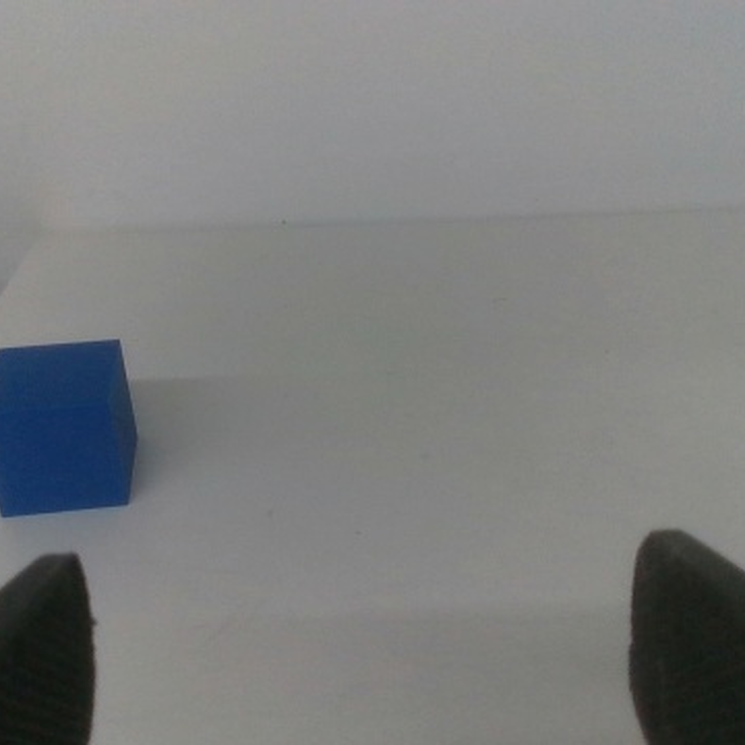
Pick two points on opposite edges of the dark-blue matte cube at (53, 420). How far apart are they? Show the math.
Actual span ≈ 6.9 cm
Opposite edges: (46, 346), (63, 509)
Apparent span = √((63 − 46)² + (509 − 346)²) = 164 px
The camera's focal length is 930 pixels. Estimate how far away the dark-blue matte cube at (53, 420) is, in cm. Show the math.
Depth = focal length × actual span / apparent span = 930 × 6.9 / 164 = 39.1 cm
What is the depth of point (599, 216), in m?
0.63
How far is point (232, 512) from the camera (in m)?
0.38
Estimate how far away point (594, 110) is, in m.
0.59
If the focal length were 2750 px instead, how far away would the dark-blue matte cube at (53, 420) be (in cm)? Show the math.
Depth = focal length × actual span / apparent span = 2750 × 6.9 / 164 = 115.7 cm
